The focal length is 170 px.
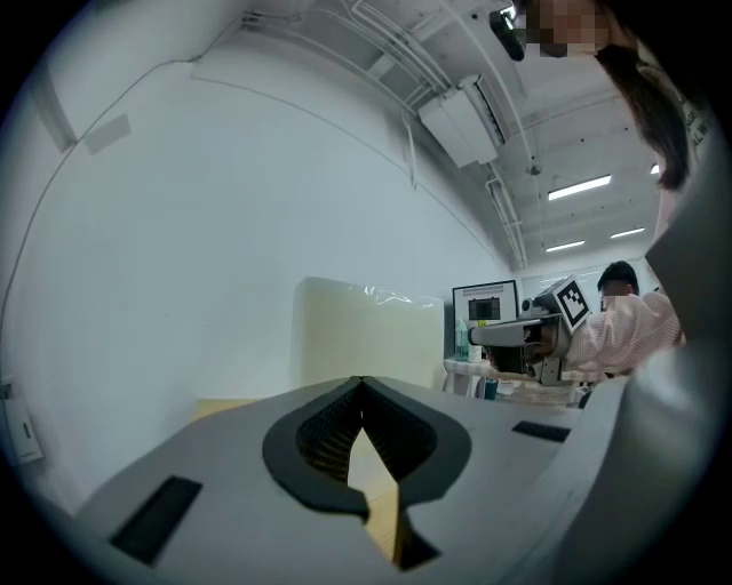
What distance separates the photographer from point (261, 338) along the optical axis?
0.49 meters

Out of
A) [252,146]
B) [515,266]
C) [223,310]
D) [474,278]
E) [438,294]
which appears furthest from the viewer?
[515,266]

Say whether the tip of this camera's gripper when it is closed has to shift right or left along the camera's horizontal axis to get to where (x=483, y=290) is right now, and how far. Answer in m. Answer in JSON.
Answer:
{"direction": "right", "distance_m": 0.716}

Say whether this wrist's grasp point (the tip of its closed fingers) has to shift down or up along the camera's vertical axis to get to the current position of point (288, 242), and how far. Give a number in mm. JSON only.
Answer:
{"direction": "up", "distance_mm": 230}

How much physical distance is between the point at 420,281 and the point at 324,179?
787mm

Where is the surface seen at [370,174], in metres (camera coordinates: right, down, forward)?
(0.023, -0.691, 0.899)

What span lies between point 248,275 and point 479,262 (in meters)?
2.48

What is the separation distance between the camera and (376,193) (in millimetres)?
912

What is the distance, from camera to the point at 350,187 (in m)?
0.79

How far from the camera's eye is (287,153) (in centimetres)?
59.4

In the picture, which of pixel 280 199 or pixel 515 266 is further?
pixel 515 266

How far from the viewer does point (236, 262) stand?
462 mm

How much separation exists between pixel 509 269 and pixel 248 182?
20.221 feet

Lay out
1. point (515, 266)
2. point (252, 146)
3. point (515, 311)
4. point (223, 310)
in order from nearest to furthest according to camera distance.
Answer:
point (223, 310) → point (252, 146) → point (515, 311) → point (515, 266)

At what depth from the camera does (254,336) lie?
47.4cm

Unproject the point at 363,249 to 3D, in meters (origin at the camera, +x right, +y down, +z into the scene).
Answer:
(-0.014, -0.198, 0.796)

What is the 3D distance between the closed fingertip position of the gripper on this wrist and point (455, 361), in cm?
98.5

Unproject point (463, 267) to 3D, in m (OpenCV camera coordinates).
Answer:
(0.994, -0.241, 1.611)

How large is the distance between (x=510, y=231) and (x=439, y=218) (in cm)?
272.0

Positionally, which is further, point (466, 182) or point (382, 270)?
point (466, 182)

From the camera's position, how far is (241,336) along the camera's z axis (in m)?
0.45

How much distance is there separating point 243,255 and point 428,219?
1252 millimetres

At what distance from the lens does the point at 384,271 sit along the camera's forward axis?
2.843ft

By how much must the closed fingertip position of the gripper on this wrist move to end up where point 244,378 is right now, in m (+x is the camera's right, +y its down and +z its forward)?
(-0.381, 0.215, 0.321)

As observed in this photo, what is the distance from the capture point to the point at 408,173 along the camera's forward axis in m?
1.19

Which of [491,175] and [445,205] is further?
[491,175]

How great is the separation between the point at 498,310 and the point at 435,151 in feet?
6.83
